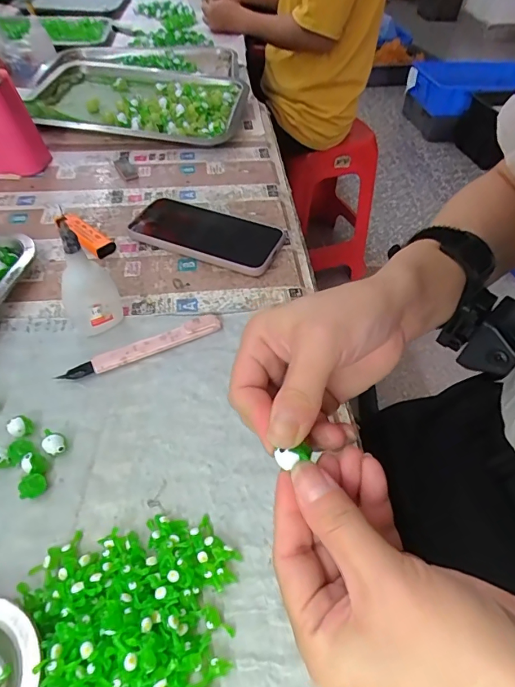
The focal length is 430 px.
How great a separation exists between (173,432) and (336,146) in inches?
46.66

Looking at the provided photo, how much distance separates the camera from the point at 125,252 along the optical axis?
464 mm

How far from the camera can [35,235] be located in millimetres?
477

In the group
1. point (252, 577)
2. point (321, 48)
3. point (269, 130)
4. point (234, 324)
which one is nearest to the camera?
point (252, 577)

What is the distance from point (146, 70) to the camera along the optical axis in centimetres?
73.6

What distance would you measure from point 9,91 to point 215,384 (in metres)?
0.46

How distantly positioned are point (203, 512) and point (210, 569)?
37 mm

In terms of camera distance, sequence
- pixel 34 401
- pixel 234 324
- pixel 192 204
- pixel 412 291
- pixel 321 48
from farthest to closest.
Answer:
pixel 321 48, pixel 192 204, pixel 234 324, pixel 34 401, pixel 412 291

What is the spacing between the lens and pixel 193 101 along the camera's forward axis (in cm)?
64.7

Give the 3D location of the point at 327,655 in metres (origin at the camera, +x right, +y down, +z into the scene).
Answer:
(0.024, 0.106, 0.146)

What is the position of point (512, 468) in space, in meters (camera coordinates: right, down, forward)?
(0.170, 0.084, 0.285)

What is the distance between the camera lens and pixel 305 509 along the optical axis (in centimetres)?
17.1

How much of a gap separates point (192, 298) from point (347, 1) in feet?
2.89

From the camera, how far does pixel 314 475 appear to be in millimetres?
174

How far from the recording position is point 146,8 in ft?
3.58

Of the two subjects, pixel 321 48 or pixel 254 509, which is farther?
pixel 321 48

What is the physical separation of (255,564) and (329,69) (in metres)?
1.12

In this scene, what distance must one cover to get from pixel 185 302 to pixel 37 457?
0.608 feet

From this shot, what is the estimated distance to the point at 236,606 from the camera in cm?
24.6

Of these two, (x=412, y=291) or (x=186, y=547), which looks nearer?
(x=412, y=291)

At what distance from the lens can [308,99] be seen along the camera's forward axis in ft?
3.53

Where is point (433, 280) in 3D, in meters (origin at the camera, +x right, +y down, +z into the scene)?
(0.102, -0.037, 0.247)
